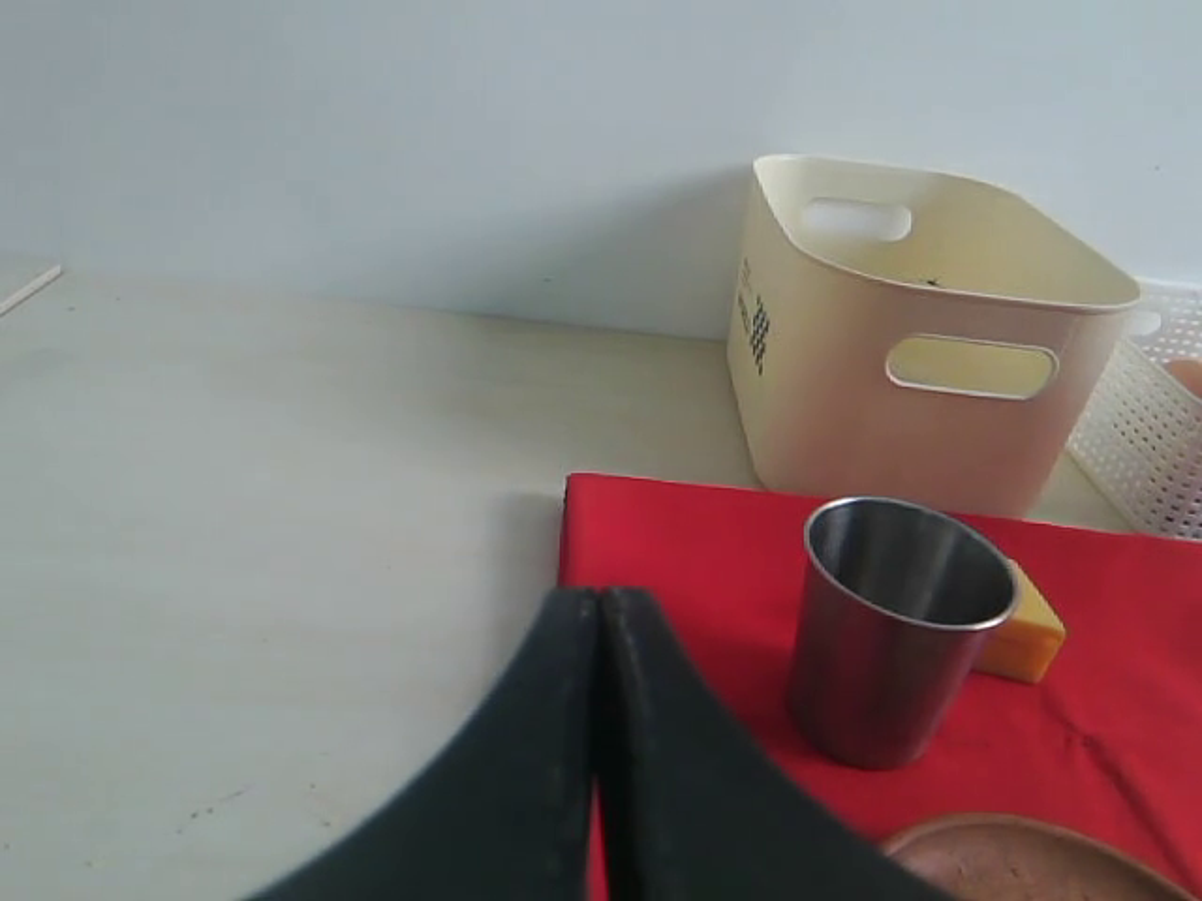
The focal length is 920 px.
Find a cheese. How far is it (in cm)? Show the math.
Location: (1020, 648)
Edge pixels: (1010, 678), (1040, 593)
Span in the image = √((1040 - 1010)² + (678 - 593)²) = 90 px
Real span ≈ 3.8 cm
Distance from the camera = focal length · real span / span in the image = 920 · 3.8 / 90 = 38.8 cm
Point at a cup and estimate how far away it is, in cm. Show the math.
Location: (908, 592)
Edge pixels: (890, 767), (916, 505)
Span in the image = √((916 - 890)² + (767 - 505)²) = 263 px
Real span ≈ 9.8 cm
Distance from the camera = focal length · real span / span in the image = 920 · 9.8 / 263 = 34.3 cm
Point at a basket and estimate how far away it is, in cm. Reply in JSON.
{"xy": [924, 329], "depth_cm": 44.0}
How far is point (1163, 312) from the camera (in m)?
0.672
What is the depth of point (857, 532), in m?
0.365
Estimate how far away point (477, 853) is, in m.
0.063
